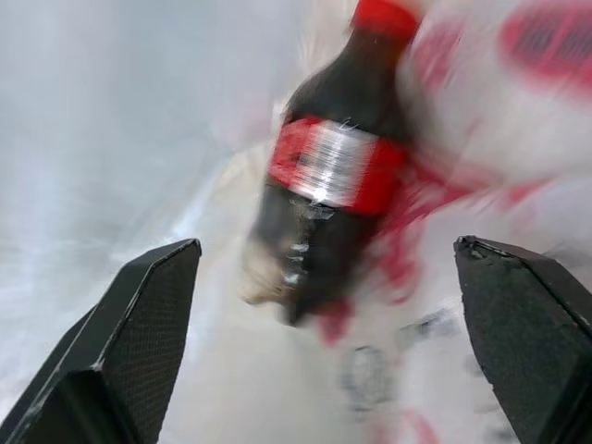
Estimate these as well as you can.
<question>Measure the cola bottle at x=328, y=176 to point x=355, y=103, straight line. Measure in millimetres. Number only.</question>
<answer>30</answer>
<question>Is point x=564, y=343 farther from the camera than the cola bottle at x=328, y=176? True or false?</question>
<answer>False</answer>
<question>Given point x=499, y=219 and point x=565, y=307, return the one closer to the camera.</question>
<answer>point x=565, y=307</answer>
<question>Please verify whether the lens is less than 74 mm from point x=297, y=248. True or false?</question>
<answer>False</answer>
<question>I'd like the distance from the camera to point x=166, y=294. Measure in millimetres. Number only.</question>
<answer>79</answer>
